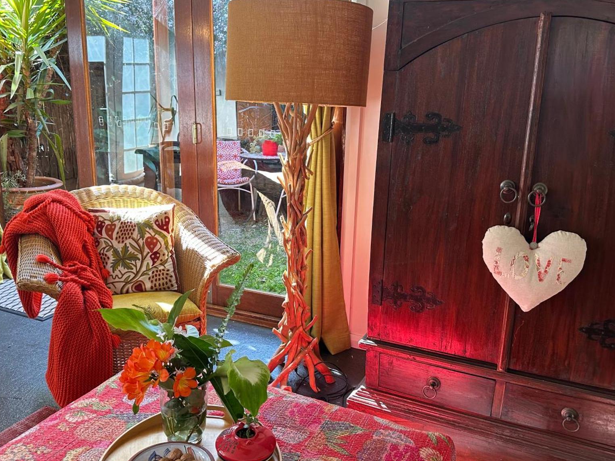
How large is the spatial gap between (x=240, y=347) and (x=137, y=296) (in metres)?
0.71

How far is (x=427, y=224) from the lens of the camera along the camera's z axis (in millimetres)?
1958

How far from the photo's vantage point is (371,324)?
213 cm

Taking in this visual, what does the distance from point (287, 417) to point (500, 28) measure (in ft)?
4.29

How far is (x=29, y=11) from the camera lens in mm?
3700

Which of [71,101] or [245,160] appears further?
[71,101]

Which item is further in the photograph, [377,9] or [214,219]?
[214,219]

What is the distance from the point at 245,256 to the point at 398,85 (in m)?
1.56

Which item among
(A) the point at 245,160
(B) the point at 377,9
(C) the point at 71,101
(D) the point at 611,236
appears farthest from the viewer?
(C) the point at 71,101

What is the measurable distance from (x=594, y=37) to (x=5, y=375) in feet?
8.76

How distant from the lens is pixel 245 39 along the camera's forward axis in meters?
1.88

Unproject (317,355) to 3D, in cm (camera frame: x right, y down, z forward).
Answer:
(5, 58, 263)

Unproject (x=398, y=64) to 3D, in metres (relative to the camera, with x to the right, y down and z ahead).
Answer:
(0.30, -0.55, 1.89)

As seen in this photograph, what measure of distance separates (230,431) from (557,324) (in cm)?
115

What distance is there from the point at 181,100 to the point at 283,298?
3.99 feet

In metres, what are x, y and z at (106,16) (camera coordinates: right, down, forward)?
(-1.16, -1.24, 3.19)

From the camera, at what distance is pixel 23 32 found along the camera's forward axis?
3785mm

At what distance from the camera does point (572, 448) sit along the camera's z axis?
1899mm

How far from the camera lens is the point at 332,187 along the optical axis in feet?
8.80

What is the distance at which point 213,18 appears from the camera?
2.88m

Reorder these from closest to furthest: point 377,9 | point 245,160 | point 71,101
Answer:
point 377,9 → point 245,160 → point 71,101

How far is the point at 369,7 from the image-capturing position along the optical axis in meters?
2.25

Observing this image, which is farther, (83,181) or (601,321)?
(83,181)
